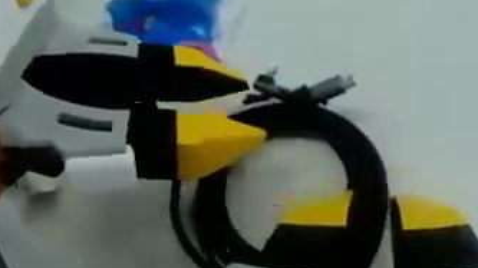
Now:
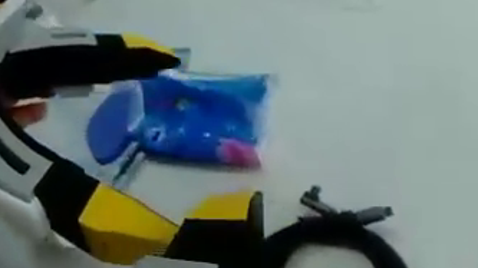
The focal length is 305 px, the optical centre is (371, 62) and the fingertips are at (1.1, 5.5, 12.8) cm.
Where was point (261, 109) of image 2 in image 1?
[219, 5]
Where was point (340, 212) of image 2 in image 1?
[293, 90]
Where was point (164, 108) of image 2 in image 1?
[134, 29]
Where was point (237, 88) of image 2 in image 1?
out of view
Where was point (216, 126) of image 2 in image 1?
[177, 32]
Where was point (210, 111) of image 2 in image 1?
[174, 20]
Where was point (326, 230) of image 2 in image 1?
[282, 118]
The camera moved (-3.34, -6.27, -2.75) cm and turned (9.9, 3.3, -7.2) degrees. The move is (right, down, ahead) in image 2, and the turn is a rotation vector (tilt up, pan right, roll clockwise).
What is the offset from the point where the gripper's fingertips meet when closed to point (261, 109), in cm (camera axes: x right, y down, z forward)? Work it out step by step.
In image 1: (219, 5)
Lens distortion: too large to triangulate
Depth by eye ≈ 23.9 cm
Right of the camera ≈ -9.1 cm
Down from the camera ≈ 3.9 cm
From the fingertips = (right, down, depth) - fingertips = (-9.1, 3.9, 23.9) - (1.1, 5.5, 12.8) = (-10.2, -1.6, 11.1) cm
Between the fingers? no
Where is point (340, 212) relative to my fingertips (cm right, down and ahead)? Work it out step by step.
In image 1: (293, 90)
Lens distortion: too large to triangulate
Depth by eye ≈ 18.5 cm
Right of the camera ≈ -2.0 cm
Down from the camera ≈ 10.0 cm
From the fingertips = (right, down, depth) - fingertips = (-2.0, 10.0, 18.5) - (1.1, 5.5, 12.8) = (-3.1, 4.5, 5.7) cm
Between the fingers? no
